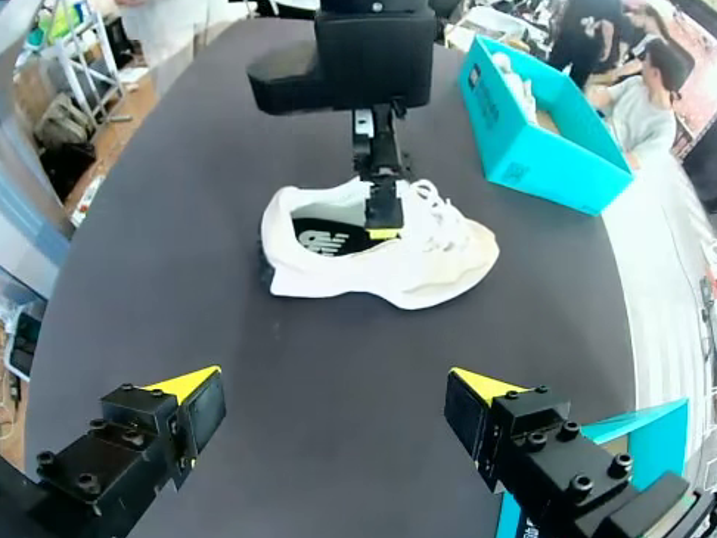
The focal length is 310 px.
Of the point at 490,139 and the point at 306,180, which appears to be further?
the point at 490,139

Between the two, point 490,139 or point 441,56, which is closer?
point 490,139

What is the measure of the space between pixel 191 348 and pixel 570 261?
0.59 meters

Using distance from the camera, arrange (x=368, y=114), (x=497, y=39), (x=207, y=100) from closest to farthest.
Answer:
(x=368, y=114) → (x=207, y=100) → (x=497, y=39)

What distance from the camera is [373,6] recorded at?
11.3 centimetres

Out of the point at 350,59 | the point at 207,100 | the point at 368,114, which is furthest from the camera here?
the point at 207,100

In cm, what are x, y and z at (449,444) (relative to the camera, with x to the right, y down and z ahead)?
(10.7, 20.1, 30.6)

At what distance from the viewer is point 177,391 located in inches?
3.16

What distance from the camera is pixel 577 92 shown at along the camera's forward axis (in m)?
0.54

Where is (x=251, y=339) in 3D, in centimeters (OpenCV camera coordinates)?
(-11.7, 7.9, 32.2)

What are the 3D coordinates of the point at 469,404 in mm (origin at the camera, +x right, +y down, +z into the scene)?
(37, 44, 91)

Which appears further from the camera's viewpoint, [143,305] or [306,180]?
[306,180]

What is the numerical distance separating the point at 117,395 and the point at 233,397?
0.26 metres

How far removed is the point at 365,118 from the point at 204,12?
3.381 feet

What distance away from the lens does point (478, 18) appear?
1.36 m

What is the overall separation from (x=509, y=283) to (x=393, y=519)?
0.34 meters

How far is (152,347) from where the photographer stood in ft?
0.96

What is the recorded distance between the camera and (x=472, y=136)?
1.784 ft

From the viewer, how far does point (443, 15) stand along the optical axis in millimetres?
1309

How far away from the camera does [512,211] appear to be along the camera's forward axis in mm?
474

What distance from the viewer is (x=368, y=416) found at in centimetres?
30.9

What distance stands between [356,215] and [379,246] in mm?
73

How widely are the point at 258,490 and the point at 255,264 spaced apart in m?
0.26
